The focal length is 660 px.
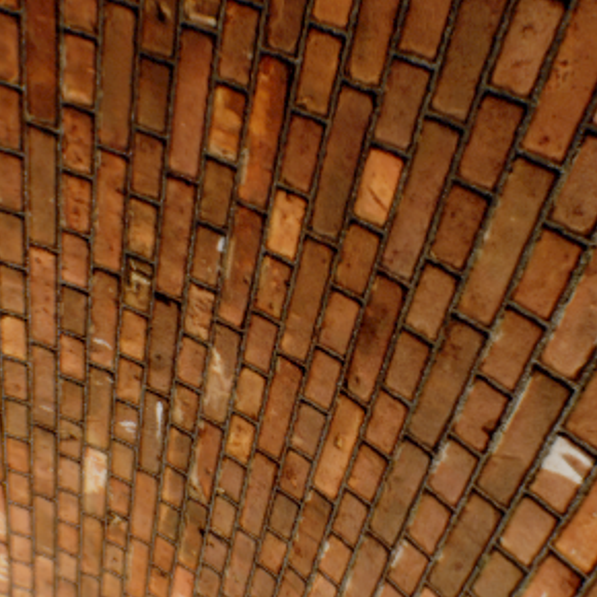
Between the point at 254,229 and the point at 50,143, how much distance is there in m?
0.55

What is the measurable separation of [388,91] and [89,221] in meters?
0.85

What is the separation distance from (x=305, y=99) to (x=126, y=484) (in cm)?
133

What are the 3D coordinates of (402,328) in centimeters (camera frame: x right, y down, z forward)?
(22, 7, 135)

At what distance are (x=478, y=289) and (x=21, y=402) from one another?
58.8 inches

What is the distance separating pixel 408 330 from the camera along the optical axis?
1.34 m

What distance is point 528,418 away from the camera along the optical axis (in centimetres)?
118

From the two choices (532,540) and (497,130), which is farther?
(532,540)

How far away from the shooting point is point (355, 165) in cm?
132

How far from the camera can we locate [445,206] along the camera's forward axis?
1.22m

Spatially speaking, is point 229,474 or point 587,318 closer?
point 587,318

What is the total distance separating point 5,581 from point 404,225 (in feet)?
7.19

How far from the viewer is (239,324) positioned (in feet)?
5.32

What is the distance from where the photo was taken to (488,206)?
117 centimetres

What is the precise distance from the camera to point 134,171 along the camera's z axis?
160 cm

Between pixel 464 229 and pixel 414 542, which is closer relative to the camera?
pixel 464 229

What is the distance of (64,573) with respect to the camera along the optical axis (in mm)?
2379

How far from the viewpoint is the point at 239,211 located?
4.96 ft

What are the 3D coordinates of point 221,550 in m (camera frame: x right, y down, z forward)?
(-0.24, 0.78, 1.96)

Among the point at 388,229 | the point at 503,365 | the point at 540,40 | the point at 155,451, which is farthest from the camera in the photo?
the point at 155,451

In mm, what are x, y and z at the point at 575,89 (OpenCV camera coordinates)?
(425, -314, 1032)

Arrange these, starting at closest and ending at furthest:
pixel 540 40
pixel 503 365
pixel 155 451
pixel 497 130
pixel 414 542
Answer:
pixel 540 40 → pixel 497 130 → pixel 503 365 → pixel 414 542 → pixel 155 451

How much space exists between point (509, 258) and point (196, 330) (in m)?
0.85
